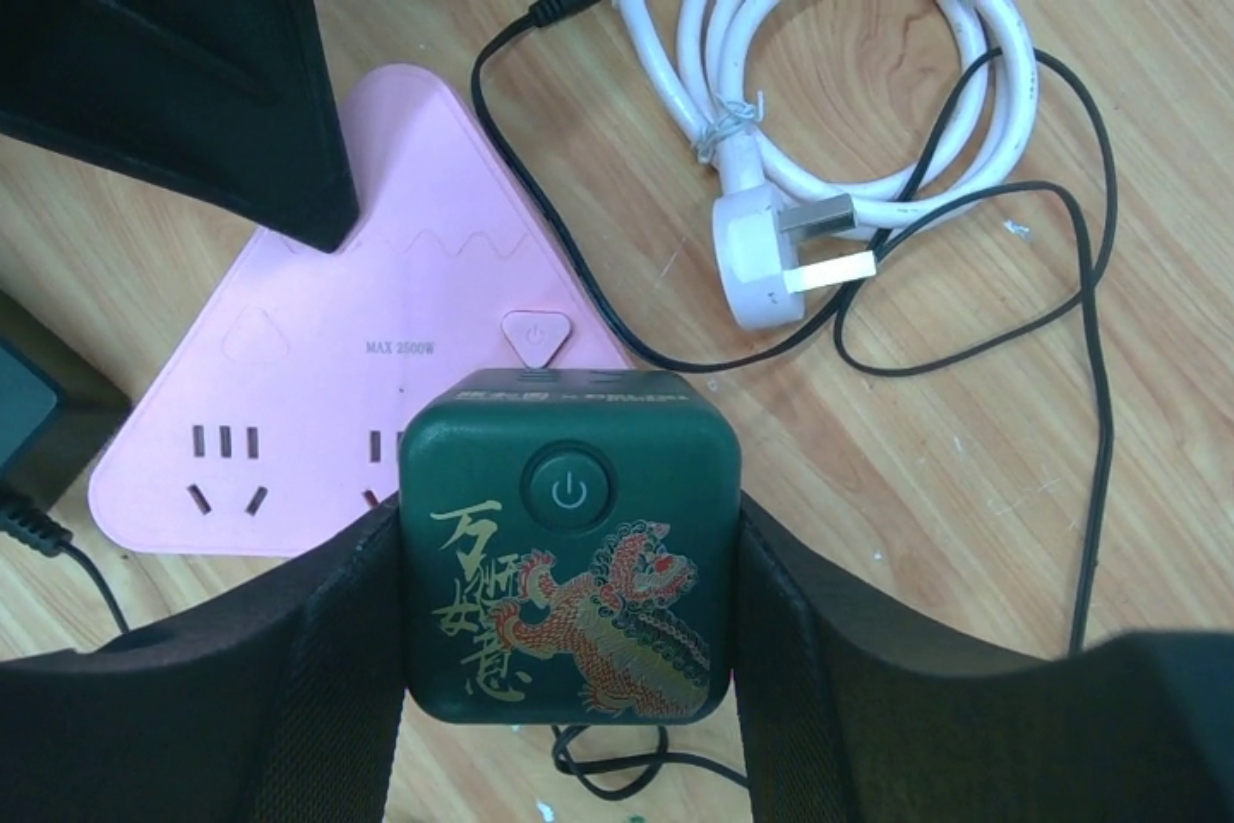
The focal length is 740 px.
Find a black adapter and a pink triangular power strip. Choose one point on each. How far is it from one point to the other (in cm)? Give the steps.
Black adapter: at (4, 410), depth ≈ 17.5 cm
Pink triangular power strip: at (245, 467), depth ≈ 17.2 cm
Difference across the image ≈ 6.1 cm
Depth difference = 17.5 − 17.2 = 0.3 cm
Straight-line distance = √(difference across the image² + depth difference²) = √(6.1² + 0.3²) = 6.1 cm
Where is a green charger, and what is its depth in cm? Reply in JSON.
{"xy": [568, 467], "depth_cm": 11.7}
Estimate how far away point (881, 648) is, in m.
0.068
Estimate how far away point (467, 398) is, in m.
0.123
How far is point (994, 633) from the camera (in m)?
0.215
